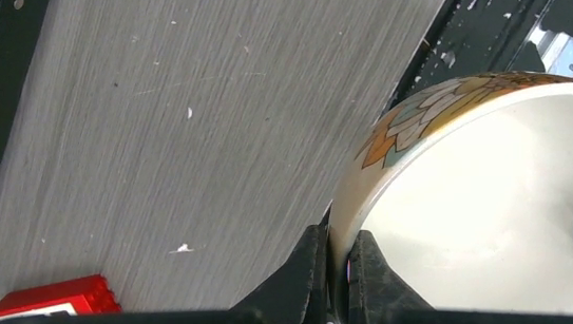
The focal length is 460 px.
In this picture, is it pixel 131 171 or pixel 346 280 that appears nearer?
pixel 346 280

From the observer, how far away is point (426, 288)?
0.564 feet

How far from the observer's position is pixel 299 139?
1.244 ft

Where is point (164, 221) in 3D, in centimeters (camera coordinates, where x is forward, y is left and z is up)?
(42.0, 10.7, -5.3)

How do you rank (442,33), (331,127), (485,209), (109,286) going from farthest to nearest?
(109,286) > (331,127) > (442,33) > (485,209)

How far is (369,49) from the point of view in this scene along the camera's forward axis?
0.35m

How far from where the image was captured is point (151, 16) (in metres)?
0.36

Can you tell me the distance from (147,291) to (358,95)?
275 mm

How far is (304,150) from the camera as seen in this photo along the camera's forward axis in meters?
0.38

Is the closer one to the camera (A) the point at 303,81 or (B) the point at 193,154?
(A) the point at 303,81

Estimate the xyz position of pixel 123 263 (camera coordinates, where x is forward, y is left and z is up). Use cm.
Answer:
(44.2, 15.0, -9.5)

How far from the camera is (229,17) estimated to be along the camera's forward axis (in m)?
0.35

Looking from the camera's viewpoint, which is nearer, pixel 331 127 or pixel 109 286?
pixel 331 127

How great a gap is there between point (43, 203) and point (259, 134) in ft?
0.67

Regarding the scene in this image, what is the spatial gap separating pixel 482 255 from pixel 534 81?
89 mm

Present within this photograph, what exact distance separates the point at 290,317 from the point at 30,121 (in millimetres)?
390

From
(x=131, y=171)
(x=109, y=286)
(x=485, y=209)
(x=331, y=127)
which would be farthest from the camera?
(x=109, y=286)

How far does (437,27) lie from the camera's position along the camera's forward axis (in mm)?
335

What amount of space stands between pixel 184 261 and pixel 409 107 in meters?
0.35

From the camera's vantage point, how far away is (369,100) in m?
0.36

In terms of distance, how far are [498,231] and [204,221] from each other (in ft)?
0.95

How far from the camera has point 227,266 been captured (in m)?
0.43

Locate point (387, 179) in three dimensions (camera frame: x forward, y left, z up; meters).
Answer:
(0.108, -0.024, -0.004)
